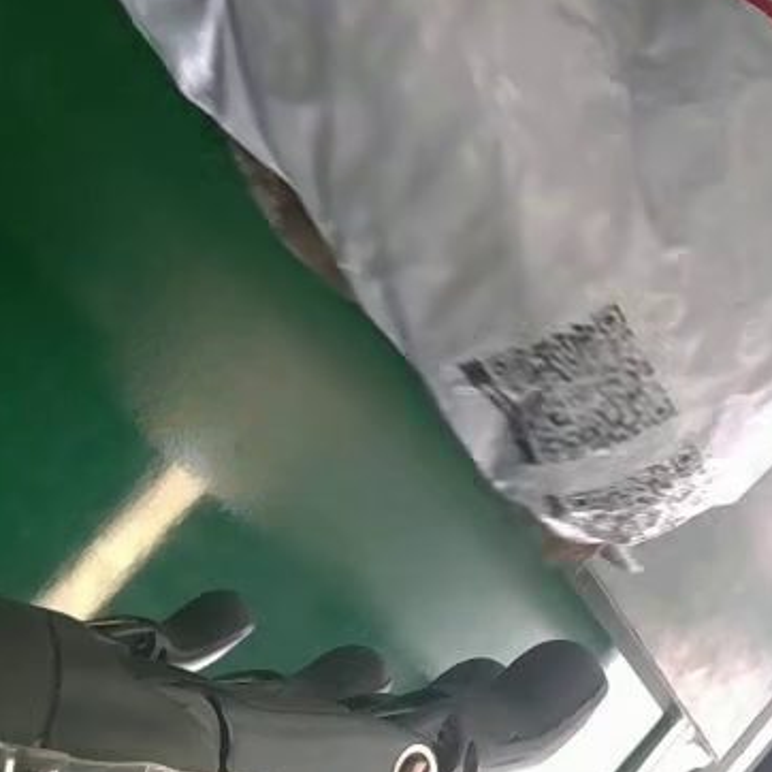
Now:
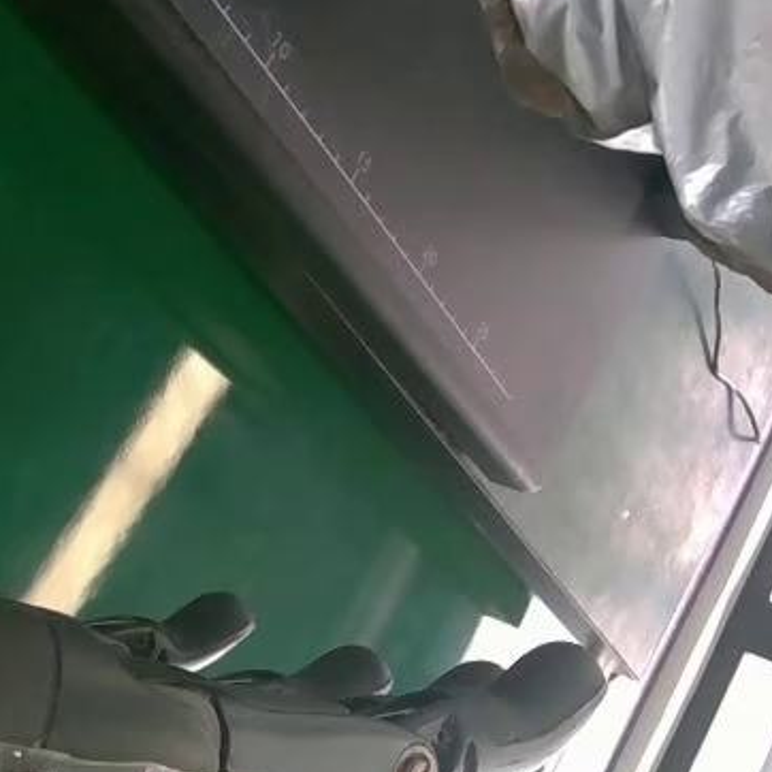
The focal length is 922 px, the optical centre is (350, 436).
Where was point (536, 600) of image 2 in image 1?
[620, 658]
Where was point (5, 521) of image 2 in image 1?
[50, 522]
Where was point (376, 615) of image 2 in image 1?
[440, 656]
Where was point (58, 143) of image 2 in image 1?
[163, 129]
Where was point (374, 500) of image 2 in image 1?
[459, 539]
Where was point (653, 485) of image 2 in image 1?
out of view
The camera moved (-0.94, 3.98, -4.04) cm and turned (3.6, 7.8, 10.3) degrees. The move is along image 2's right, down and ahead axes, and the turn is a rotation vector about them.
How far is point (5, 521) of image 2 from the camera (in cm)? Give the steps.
Match in image 1: (50, 522)
Lens distortion: small
Corrected for the turn = (50, 522) rotated by (-3.6, -7.8, -10.3) degrees = (-72, 655)
Parallax in y = 655 − 521 = 134 px
Pixels from centre = 655 − 436 = 219 px
Depth = (focal length × move down − pixels from centre × move ahead) ÷ parallax = (922 × 3.98 − 219 × (-4.04)) ÷ 134 = (3669.56 − (-884.76)) ÷ 134 = 4554.32 ÷ 134 = 34.0 cm
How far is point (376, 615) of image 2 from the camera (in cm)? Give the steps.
Match in image 1: (440, 656)
Lens distortion: small
Corrected for the turn = (440, 656) rotated by (-3.6, -7.8, -10.3) degrees = (359, 708)
Parallax in y = 708 − 615 = 93 px
Pixels from centre = 708 − 436 = 272 px
Depth = (focal length × move down − pixels from centre × move ahead) ÷ parallax = (922 × 3.98 − 272 × (-4.04)) ÷ 93 = (3669.56 − (-1098.88)) ÷ 93 = 4768.44 ÷ 93 = 51.3 cm
